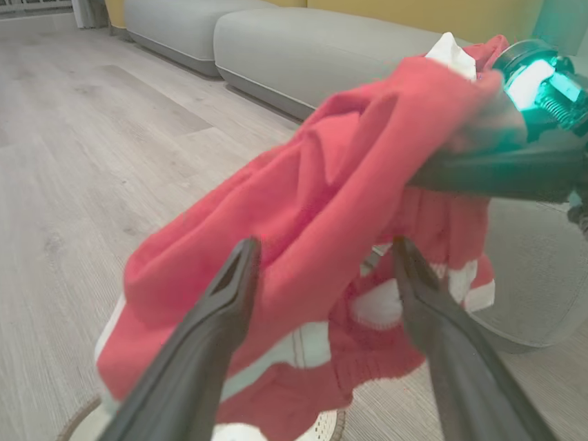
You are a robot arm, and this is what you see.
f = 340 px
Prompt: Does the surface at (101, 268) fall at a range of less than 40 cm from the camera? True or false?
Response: False

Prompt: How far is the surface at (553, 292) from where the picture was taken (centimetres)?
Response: 44.0 cm

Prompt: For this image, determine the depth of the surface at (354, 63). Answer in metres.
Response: 1.085 m

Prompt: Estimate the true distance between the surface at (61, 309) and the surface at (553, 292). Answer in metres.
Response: 0.892 m

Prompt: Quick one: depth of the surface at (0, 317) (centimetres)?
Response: 72.6 cm

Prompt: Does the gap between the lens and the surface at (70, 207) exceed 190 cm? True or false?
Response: False

